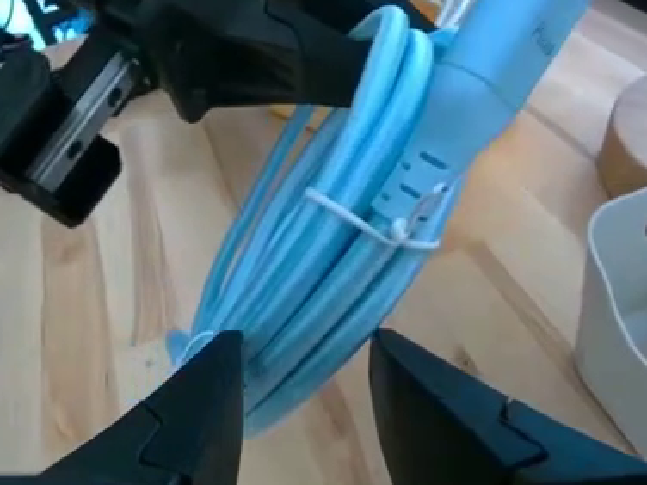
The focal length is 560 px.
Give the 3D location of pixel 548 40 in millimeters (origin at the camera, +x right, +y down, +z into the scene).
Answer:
(38, -35, 101)

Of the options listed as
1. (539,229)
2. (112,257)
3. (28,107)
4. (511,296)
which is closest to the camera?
(28,107)

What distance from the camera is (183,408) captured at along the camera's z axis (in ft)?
0.234

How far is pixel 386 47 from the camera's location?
107 mm

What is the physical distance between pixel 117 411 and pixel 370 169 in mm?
234

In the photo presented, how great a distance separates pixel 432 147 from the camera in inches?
4.09

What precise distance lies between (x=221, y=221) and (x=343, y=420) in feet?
0.546

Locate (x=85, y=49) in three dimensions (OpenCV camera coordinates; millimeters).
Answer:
(-71, -58, 162)

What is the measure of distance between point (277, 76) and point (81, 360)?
21.9 cm

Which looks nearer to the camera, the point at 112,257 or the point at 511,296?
the point at 511,296

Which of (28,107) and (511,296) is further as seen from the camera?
(511,296)

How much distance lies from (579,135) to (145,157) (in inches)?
12.22

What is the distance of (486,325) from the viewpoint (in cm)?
28.9

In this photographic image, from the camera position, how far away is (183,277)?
1.118 ft

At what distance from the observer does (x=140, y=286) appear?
341mm

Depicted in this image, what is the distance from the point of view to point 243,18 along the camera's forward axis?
15.4cm

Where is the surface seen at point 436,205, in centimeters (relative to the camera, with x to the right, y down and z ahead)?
(2.0, -0.7, 10.5)

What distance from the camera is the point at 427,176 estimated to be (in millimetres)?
104

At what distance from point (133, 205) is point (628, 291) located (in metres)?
0.310

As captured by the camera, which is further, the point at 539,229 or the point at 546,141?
the point at 546,141

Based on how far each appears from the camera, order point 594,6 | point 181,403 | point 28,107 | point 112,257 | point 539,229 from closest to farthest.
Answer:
point 181,403 → point 28,107 → point 539,229 → point 112,257 → point 594,6

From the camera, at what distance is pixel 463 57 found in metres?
0.101

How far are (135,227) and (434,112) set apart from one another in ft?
1.038
